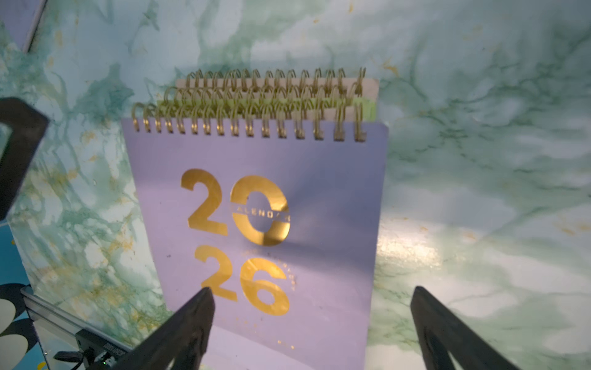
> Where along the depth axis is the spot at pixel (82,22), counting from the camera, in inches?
around 7.7 in
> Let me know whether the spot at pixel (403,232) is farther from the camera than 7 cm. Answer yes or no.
yes
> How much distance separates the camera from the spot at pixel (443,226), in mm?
around 127 mm
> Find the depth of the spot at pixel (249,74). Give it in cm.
around 14.6 cm
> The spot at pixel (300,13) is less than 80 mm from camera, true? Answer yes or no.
no
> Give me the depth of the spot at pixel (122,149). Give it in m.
around 0.216 m
